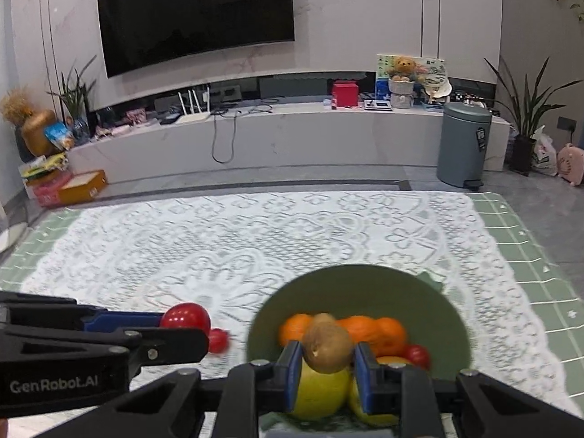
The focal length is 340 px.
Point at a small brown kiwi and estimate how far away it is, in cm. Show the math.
Position in the image: (328, 345)
Opposite edges: (308, 328), (345, 366)
Apparent size = √((345 - 308)² + (366 - 328)²) = 53 px
True size ≈ 2.4 cm
Depth = focal length × true size / apparent size = 340 × 2.4 / 53 = 15.4 cm
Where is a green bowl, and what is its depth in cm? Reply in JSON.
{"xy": [340, 290], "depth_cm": 35.9}
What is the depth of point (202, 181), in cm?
173.2
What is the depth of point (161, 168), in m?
1.799
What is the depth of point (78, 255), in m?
0.534
